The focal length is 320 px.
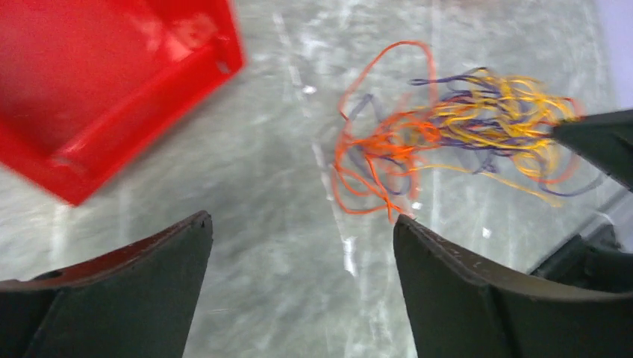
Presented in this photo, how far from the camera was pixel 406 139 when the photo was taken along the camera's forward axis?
0.295 meters

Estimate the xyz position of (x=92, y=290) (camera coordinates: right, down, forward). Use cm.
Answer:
(-4.8, 2.4, 6.9)

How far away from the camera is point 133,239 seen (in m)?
0.185

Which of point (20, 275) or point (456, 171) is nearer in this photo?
point (20, 275)

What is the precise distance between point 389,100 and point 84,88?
22.5 centimetres

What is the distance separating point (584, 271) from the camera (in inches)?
16.45

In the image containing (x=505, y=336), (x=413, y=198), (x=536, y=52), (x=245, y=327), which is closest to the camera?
(x=505, y=336)

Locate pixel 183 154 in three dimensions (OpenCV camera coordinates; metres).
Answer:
(-0.083, -0.017, 0.202)

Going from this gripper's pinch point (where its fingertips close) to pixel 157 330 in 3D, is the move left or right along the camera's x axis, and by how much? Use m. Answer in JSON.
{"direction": "left", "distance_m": 0.042}

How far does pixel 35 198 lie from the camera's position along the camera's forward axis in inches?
6.50

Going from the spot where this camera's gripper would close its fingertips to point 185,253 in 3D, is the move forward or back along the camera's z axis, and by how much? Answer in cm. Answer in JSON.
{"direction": "back", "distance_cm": 3.2}

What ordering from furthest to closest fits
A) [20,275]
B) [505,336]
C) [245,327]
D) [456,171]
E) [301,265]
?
[456,171] → [301,265] → [245,327] → [20,275] → [505,336]

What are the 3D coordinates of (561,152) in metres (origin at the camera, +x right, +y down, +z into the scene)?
(0.337, -0.039, 0.437)

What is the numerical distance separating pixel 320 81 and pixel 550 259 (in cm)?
37.2

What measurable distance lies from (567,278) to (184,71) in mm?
487

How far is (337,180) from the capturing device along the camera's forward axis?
25.6cm

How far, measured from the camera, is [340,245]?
25.3 cm

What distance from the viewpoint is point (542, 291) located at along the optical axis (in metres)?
0.062

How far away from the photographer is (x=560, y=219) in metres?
0.422

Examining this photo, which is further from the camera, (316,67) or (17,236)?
(316,67)

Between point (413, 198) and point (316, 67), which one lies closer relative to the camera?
point (316, 67)

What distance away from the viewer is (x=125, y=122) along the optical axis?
151mm

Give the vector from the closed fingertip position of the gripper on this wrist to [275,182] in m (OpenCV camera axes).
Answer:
(-0.022, -0.017, 0.081)

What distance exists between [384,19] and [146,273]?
0.949 ft

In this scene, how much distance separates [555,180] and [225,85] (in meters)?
0.436

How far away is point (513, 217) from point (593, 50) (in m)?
0.361

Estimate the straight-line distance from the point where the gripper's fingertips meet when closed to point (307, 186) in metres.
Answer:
0.095
